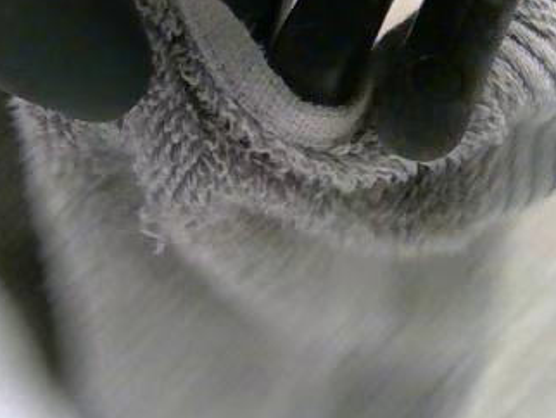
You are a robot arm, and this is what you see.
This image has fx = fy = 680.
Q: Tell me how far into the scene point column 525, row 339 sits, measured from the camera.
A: Roughly 594 millimeters.
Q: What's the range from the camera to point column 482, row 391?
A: Roughly 603 millimeters.
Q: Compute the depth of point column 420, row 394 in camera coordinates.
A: Roughly 626 millimeters.
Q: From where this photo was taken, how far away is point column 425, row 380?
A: Roughly 626 millimeters.
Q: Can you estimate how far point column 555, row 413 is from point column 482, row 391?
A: Roughly 55 millimeters.
